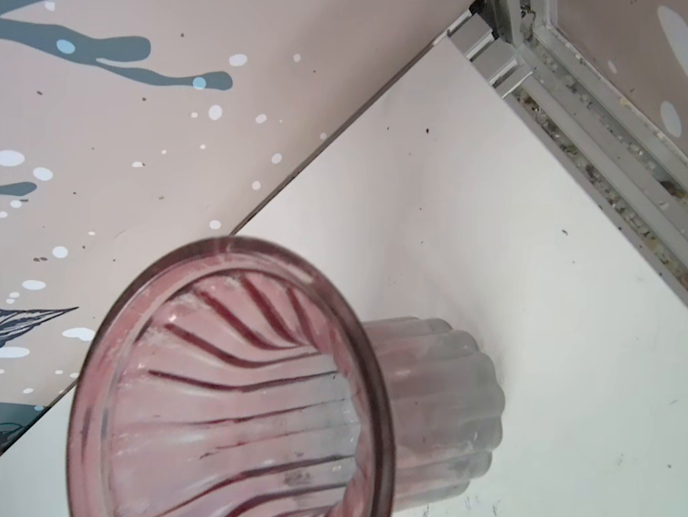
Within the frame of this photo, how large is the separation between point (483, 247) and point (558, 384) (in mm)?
94

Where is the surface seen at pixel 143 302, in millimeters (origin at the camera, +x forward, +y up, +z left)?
(124, -12, 54)

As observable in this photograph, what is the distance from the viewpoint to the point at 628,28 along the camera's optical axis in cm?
27.4

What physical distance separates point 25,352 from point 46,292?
3.17 inches

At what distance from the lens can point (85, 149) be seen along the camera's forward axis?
0.30 meters

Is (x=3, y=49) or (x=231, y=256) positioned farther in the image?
(x=3, y=49)

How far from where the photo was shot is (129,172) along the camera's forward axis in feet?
1.07

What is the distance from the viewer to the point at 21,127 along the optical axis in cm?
27.2

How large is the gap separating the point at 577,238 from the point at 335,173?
0.18 metres

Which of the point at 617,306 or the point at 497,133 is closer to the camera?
the point at 617,306

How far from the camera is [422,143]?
337 millimetres

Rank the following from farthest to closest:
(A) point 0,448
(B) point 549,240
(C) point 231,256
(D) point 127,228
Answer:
(A) point 0,448
(D) point 127,228
(B) point 549,240
(C) point 231,256

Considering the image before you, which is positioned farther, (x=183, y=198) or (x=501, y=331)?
(x=183, y=198)

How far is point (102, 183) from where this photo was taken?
1.066 ft

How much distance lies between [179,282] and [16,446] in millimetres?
490

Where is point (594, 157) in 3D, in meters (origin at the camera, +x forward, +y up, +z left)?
(0.298, 0.062, -0.168)

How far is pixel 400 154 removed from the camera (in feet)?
1.13

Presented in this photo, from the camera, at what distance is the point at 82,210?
13.09 inches

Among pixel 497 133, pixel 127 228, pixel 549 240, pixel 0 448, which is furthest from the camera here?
pixel 0 448

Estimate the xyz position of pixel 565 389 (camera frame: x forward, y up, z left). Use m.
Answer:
(0.260, -0.074, -0.135)

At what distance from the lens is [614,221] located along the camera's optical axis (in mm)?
271

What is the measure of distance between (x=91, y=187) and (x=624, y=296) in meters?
0.35

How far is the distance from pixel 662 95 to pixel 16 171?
40.3cm
